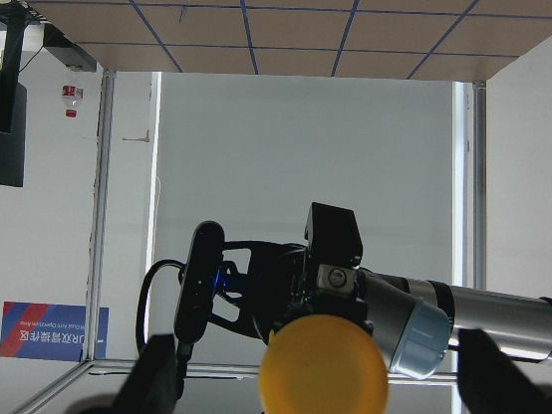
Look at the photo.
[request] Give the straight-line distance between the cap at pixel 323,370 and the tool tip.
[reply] 54 mm.
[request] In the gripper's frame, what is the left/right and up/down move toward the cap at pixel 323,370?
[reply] 7 mm right, 34 mm down.
